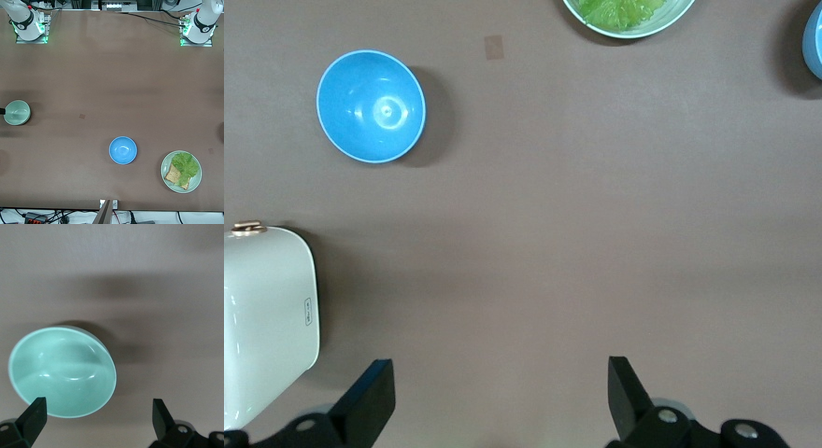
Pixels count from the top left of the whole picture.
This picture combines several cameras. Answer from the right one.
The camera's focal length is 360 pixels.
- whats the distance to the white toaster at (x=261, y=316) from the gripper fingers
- 407mm.
